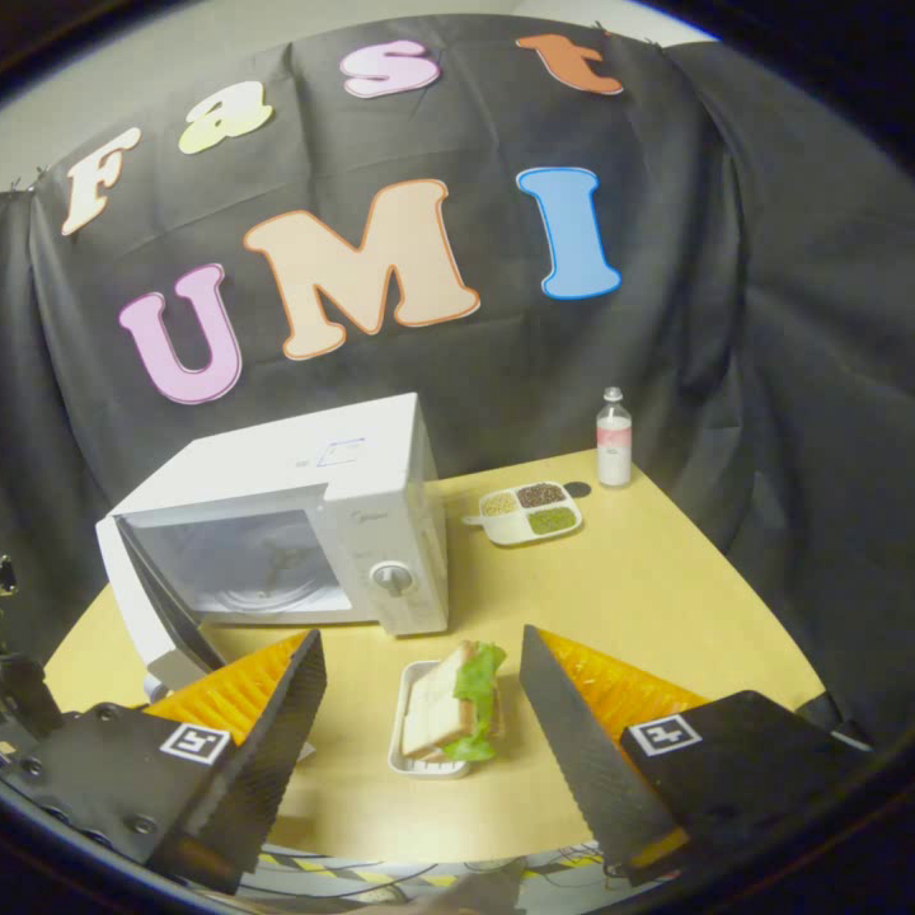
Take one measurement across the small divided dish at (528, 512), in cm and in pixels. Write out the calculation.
True size ~ 18.0 cm
Opposite edges: (471, 524), (575, 504)
Apparent size = sqrt((575 - 471)**2 + (524 - 504)**2) = 106 px
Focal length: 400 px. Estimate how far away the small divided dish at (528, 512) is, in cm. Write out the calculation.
Depth = focal length * true size / apparent size = 400 * 18.0 / 106 = 67.9 cm
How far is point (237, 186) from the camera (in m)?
0.518
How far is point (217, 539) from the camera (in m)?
0.689
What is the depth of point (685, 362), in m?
0.681
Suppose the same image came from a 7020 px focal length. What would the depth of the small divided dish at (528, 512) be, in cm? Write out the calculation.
Depth = focal length * true size / apparent size = 7020 * 18.0 / 106 = 1192.1 cm
